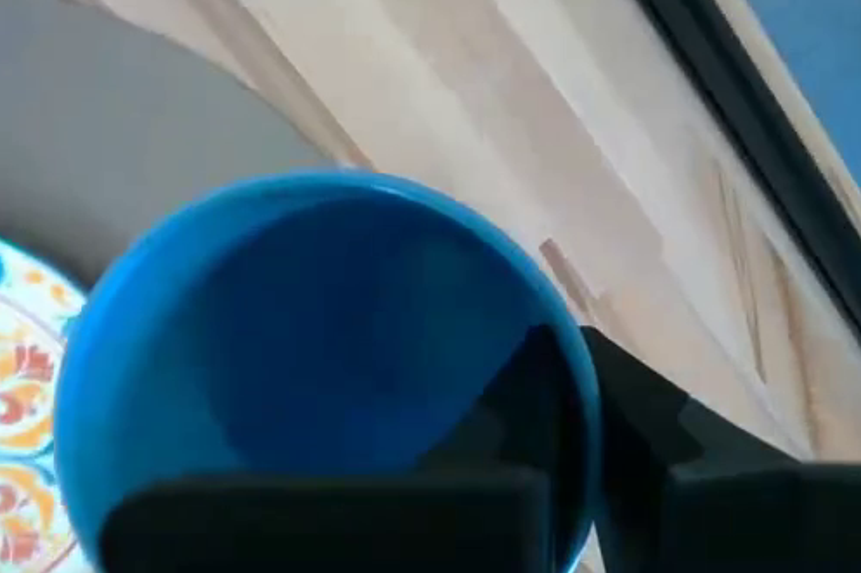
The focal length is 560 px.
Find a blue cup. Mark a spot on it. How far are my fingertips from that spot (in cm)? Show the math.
Where the fingertips would meet: pixel (564, 358), depth ≈ 10.9 cm
Blue cup: pixel (300, 329), depth ≈ 12.4 cm
Ahead = object depth - fingertip depth = 12.4 - 10.9 = 1.5 cm
Right of the fingertips ≈ -5.8 cm
Down from the fingertips ≈ -0.4 cm
Distance = √(ahead² + right² + down²) = √(1.5² + (-5.8)² + (-0.4)²) = 6.0 cm
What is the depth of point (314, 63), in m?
0.241
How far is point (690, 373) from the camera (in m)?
0.289
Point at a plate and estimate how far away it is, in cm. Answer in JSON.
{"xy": [19, 303], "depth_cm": 22.8}
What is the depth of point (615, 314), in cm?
27.8
